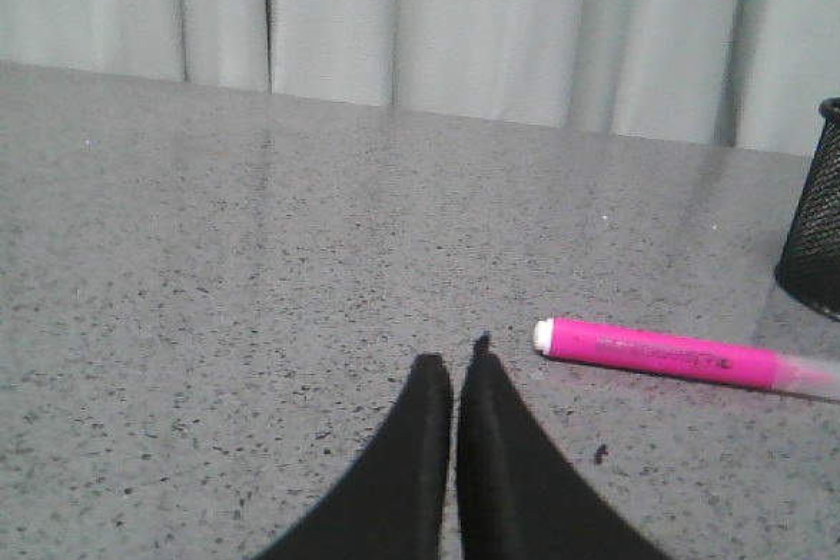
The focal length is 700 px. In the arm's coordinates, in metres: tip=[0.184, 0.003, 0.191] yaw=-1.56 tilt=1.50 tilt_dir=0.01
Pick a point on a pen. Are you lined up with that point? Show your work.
Pen: pixel (561, 338)
Going straight down, the gripper lands: below the picture
Error right in the picture ≈ 0.051 m
Error up in the picture ≈ 0.145 m
Picture right, in the arm's axes = (cos(yaw), sin(yaw)) = (cos(-1.56), sin(-1.56)) = (0.011, -1.000)
Picture up, in the arm's axes = (-sin(yaw), cos(yaw)) = (1.000, 0.011)
Move = error right × picture right + error up × picture up = 0.051 × (0.011, -1.000) + 0.145 × (1.000, 0.011) = (0.146, -0.049) m
New position = tip + move = (0.184, 0.003) + (0.146, -0.049) = (0.330, -0.046) m
Distance to move = √(0.146² + (-0.049)²) = 0.154 m
Lined up (within 0.02 m)? 0.154 ≥ 0.02, so no
